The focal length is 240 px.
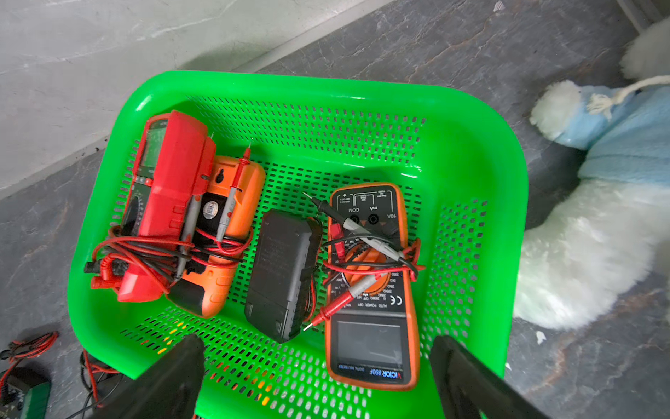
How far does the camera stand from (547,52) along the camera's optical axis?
265 mm

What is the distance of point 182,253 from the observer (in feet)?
0.764

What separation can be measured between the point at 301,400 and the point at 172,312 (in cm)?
17.6

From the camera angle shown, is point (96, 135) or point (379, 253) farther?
point (96, 135)

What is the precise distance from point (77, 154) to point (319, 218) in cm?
43.2

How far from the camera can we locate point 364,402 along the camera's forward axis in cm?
20.6

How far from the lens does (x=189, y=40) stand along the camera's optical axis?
287 millimetres

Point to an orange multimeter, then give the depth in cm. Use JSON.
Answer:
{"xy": [237, 188], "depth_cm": 25.2}

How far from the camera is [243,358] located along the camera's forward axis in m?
0.224

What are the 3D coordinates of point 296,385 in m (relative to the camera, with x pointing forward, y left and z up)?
(0.209, 0.035, -0.145)

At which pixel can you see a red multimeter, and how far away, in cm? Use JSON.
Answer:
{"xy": [172, 173], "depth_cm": 21.3}

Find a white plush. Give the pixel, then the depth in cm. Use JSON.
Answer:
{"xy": [583, 235], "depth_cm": 18.5}

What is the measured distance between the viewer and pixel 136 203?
0.219 m

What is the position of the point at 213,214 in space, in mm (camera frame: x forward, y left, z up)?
(258, 136, -6)

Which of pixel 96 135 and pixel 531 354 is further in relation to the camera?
pixel 96 135

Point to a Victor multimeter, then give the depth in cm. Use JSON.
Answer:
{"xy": [370, 290], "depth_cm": 21.7}

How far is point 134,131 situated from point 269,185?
149mm

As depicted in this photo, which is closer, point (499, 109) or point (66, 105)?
point (499, 109)

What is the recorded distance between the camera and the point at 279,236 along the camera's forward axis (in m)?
0.239

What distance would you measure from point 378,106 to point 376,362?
7.83 inches

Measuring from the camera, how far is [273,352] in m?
0.240

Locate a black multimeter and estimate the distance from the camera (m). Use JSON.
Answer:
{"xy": [285, 273], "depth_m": 0.231}
